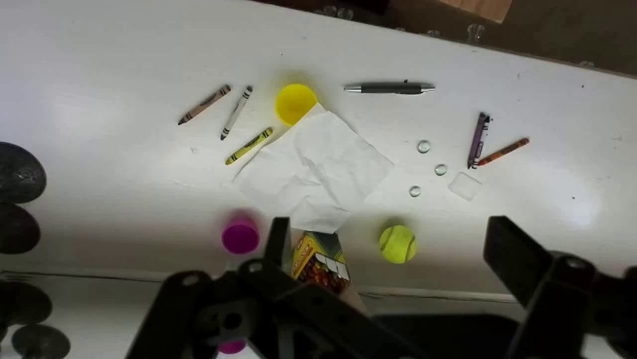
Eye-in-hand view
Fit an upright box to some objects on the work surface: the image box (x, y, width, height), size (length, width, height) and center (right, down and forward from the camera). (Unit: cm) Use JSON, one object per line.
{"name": "yellow plastic cup", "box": [275, 84, 43, 43], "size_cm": [5.8, 4.6, 2.6], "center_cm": [-3.6, -11.1, 52.2]}
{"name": "green tennis ball", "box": [379, 225, 38, 39], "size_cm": [6.1, 6.0, 3.5], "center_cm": [13.8, 10.9, 63.9]}

